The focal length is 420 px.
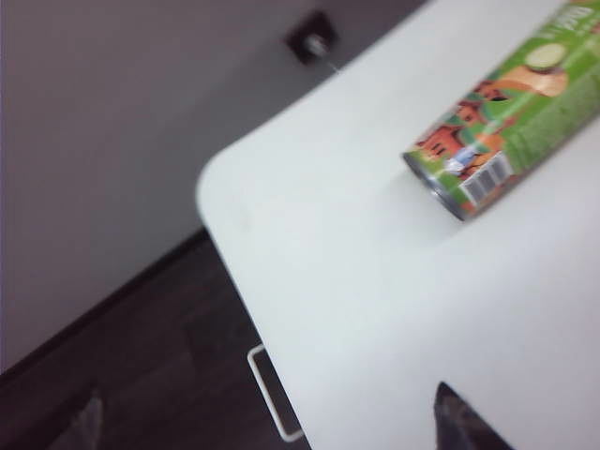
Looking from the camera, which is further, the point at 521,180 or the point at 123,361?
the point at 123,361

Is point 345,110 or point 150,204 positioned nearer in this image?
point 345,110

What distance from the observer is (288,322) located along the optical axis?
37.2 cm

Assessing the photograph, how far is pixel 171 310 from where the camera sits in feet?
4.244

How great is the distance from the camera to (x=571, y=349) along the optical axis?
285 millimetres

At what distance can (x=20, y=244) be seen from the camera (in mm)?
934

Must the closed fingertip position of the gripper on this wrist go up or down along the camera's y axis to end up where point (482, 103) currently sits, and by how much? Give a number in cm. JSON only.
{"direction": "up", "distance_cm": 11.6}

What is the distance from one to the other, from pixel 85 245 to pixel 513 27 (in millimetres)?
1030

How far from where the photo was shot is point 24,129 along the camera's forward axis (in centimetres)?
70.0

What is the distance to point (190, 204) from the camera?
1.131 meters

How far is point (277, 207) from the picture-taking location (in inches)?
15.67

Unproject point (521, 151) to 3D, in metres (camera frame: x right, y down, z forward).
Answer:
(0.139, -0.049, 0.279)

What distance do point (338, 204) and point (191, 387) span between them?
3.394ft

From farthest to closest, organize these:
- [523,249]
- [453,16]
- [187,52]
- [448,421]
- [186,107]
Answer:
1. [186,107]
2. [187,52]
3. [453,16]
4. [523,249]
5. [448,421]

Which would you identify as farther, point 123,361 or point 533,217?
point 123,361

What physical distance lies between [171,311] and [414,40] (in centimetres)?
113.3

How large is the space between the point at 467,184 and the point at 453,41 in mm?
150

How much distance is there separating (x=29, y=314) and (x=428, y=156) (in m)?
1.295

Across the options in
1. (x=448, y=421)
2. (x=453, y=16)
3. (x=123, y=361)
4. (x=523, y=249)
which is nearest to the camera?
(x=448, y=421)

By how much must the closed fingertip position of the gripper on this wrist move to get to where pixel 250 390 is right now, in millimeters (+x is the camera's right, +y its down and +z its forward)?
(-144, 403, 1051)

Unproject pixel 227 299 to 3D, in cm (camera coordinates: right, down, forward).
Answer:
(-23.2, 21.1, 122.2)

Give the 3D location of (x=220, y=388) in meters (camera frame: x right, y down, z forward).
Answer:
(-0.241, 0.449, 1.181)

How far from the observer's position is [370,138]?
14.66 inches

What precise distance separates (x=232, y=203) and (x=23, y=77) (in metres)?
0.442

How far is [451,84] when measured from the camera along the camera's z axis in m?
0.351

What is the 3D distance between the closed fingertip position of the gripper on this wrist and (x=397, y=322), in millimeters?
255

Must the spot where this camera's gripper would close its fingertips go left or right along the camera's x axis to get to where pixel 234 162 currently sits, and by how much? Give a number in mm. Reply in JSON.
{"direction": "left", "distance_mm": 64}
